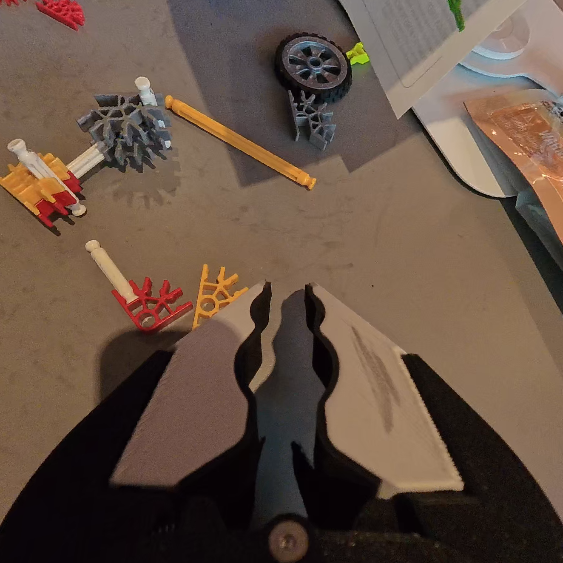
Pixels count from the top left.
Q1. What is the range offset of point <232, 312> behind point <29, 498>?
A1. ~6 cm.

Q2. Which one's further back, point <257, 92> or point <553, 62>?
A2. Point <553, 62>.

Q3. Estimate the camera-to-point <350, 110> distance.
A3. ~21 cm.

